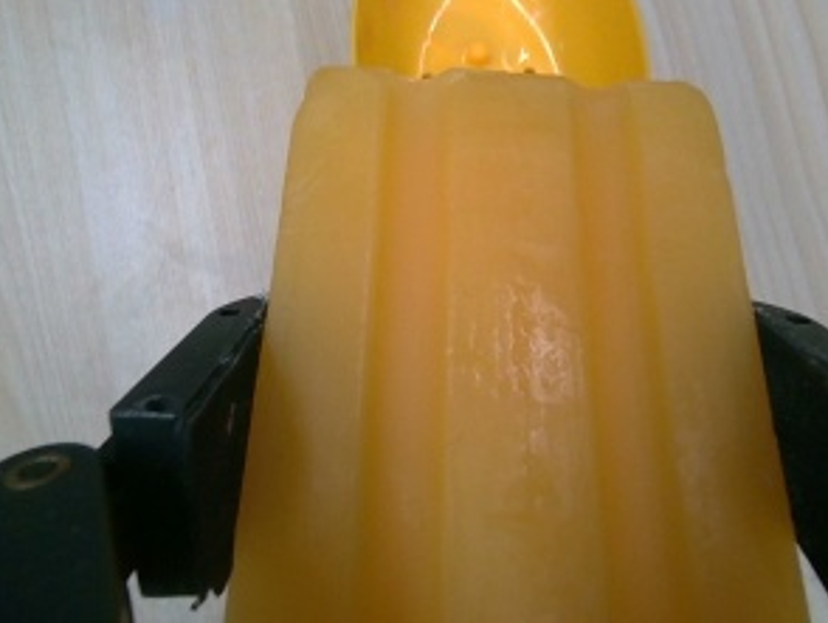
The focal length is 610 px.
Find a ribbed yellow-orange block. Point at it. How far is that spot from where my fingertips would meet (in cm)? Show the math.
Where the fingertips would meet: at (489, 320), depth: about 11.2 cm
Ribbed yellow-orange block: at (513, 455), depth: about 7.3 cm
Ahead = object depth - fingertip depth = 7.3 - 11.2 = -3.9 cm
Right of the fingertips: about 0.0 cm
Down from the fingertips: about 1.4 cm
Distance = sqrt(ahead^2 + right^2 + down^2) = sqrt((-3.9)^2 + 0.0^2 + 1.4^2) = 4.1 cm
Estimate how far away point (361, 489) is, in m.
0.072
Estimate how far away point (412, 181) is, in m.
0.086
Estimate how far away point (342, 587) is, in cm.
6.9
